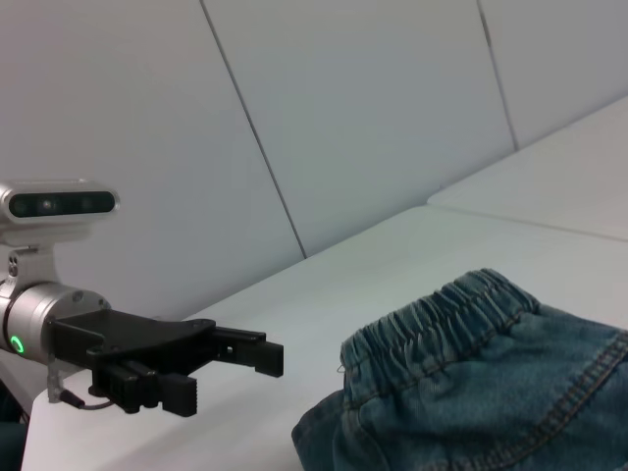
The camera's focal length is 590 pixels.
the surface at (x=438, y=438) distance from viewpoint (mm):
342
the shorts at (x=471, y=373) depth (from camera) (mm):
351
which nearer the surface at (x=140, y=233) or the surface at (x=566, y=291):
surface at (x=566, y=291)
